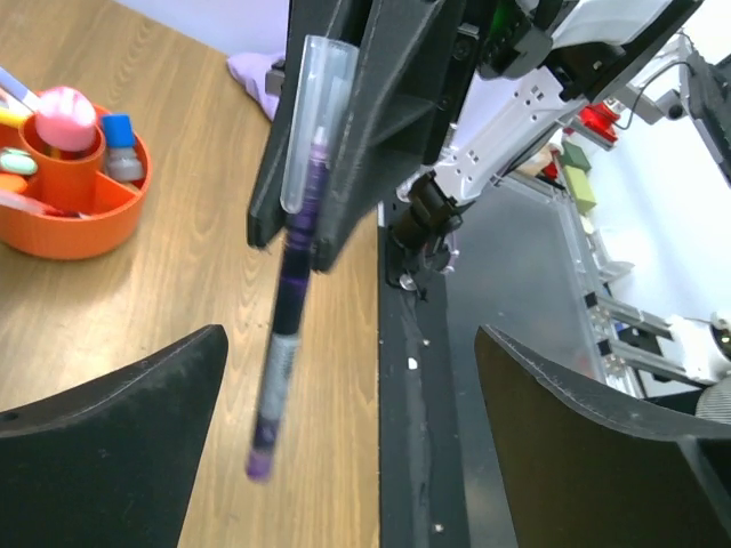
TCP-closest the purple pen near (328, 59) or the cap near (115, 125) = purple pen
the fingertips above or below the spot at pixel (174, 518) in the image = above
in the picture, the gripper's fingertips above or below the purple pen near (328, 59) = below
